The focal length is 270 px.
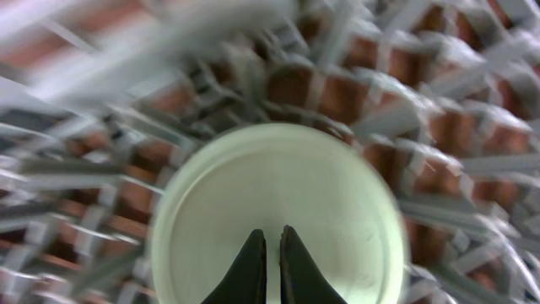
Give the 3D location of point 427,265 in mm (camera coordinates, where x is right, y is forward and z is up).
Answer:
(104, 177, -75)

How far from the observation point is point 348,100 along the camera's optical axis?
188 millimetres

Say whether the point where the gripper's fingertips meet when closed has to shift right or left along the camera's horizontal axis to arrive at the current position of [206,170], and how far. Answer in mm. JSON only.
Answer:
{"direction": "left", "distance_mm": 24}

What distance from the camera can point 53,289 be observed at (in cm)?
18.0

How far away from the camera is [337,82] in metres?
0.19

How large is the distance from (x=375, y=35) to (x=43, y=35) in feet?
0.62

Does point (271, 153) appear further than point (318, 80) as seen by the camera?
No

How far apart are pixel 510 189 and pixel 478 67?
0.09m

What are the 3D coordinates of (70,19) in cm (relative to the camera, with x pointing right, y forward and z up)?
(-8.5, 11.7, 5.7)

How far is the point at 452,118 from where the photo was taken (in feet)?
0.61

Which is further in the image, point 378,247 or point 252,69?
point 252,69

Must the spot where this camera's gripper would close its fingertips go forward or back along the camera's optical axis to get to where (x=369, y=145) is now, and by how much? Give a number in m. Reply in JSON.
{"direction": "forward", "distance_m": 0.090}

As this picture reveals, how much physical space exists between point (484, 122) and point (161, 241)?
0.679ft

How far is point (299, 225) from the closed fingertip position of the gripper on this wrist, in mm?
18

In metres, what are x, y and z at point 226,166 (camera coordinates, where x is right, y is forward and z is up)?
(-0.016, 0.108, -0.006)

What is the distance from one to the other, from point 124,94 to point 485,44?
24.8cm

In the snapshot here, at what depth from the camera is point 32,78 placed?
5.33 inches

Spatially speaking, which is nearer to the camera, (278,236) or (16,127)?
(278,236)

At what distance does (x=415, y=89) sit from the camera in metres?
0.18

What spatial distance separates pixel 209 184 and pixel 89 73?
99mm

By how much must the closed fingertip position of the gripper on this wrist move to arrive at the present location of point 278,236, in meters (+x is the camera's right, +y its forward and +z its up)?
(0.005, 0.010, 0.002)

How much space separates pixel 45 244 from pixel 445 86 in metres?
0.29

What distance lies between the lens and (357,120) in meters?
0.19

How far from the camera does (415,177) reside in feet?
0.60

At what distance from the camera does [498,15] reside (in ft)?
0.62
